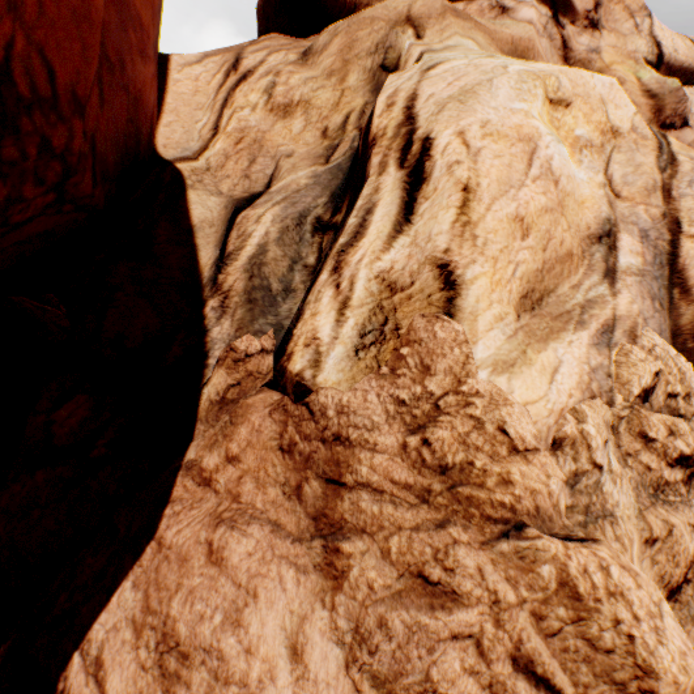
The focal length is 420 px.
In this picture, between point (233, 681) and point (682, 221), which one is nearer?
point (233, 681)

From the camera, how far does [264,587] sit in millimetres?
2929

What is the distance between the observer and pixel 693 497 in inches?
147

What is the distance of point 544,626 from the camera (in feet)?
8.24

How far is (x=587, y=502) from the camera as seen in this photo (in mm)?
3465

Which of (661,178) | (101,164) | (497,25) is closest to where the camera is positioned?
(101,164)

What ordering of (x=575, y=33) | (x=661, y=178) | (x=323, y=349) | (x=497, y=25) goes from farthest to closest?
(x=575, y=33) → (x=497, y=25) → (x=661, y=178) → (x=323, y=349)

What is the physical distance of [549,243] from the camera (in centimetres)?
412

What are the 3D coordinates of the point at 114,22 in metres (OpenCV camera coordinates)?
(-2.41, -3.37, 4.17)

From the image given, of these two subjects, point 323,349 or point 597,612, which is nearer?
point 597,612

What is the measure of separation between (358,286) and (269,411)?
4.57 feet

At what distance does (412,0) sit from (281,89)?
3021mm

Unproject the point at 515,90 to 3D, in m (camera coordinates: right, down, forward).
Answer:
(1.86, -2.84, 4.40)

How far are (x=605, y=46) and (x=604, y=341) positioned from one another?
9.04 meters

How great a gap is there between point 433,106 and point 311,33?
7.78 m

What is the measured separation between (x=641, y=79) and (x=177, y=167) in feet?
35.4

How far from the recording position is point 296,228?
531 cm

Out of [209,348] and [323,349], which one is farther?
[209,348]

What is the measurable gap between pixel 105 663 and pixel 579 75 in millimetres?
7847

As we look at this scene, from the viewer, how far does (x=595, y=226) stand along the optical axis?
473cm

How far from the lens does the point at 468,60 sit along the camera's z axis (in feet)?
16.5

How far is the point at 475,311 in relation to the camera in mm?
3648

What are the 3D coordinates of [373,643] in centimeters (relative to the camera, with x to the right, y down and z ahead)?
(16, 180, 269)
